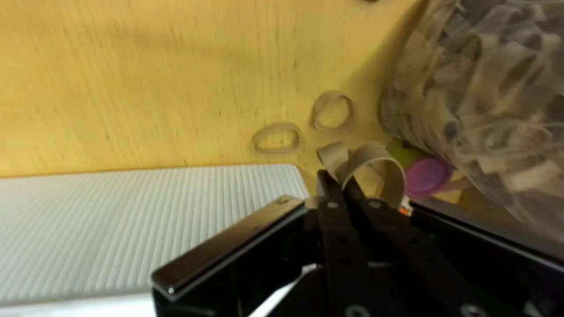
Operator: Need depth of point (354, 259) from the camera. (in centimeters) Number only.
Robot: 8.7
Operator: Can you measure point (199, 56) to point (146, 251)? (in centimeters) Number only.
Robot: 16.2
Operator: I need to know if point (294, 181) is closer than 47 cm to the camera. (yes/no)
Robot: Yes
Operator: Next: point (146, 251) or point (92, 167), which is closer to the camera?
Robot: point (146, 251)
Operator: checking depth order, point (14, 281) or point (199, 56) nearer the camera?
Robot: point (14, 281)
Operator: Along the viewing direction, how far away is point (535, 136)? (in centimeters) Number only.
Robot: 15.5
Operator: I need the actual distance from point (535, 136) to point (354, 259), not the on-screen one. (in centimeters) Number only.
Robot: 12.8
